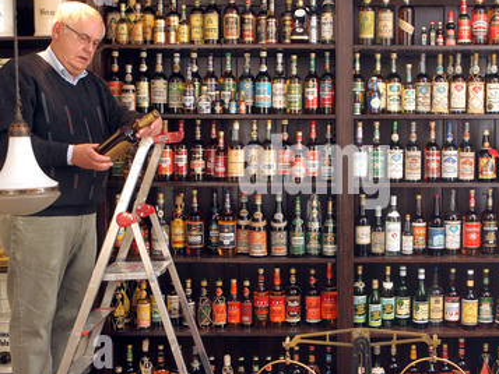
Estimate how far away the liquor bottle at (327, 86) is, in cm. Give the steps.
Endpoints: (327, 51), (327, 114)
True span ~ 30.4 cm
Span in pixels = 114 - 51 = 63 px
Focal length ~ 650 px
Depth = focal length * true span / span in pixels = 650 * 30.4 / 63 = 313.7 cm
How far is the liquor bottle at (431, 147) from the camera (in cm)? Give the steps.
Endpoints: (432, 121), (431, 180)
True span ~ 29.6 cm
Span in pixels = sqrt((432 - 431)**2 + (180 - 121)**2) = 59 px
Depth = focal length * true span / span in pixels = 650 * 29.6 / 59 = 326.1 cm
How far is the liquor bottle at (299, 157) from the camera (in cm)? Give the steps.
Endpoints: (299, 130), (298, 184)
True span ~ 26.6 cm
Span in pixels = sqrt((299 - 298)**2 + (184 - 130)**2) = 54 px
Depth = focal length * true span / span in pixels = 650 * 26.6 / 54 = 320.2 cm
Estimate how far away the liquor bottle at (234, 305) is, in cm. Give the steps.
Endpoints: (233, 278), (233, 326)
True span ~ 23.8 cm
Span in pixels = 326 - 278 = 48 px
Depth = focal length * true span / span in pixels = 650 * 23.8 / 48 = 322.3 cm
